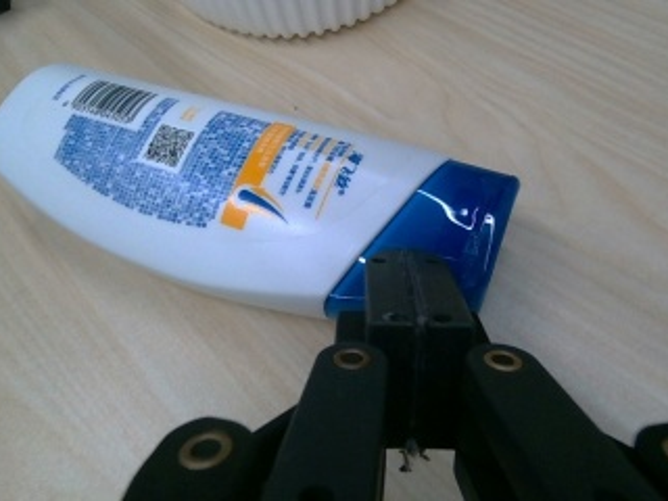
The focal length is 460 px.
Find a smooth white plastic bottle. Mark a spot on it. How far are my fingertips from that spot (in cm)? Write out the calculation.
Where the fingertips would meet: pixel (392, 276), depth: about 11.2 cm
Smooth white plastic bottle: pixel (247, 199), depth: about 12.1 cm
Forward = object depth - fingertip depth = 12.1 - 11.2 = 0.9 cm
Right of the fingertips: about -3.8 cm
Down from the fingertips: about -2.0 cm
Distance = sqrt(forward^2 + right^2 + down^2) = sqrt(0.9^2 + (-3.8)^2 + (-2.0)^2) = 4.4 cm
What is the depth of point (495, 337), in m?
0.132
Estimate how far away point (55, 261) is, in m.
0.161
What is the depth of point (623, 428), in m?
0.117
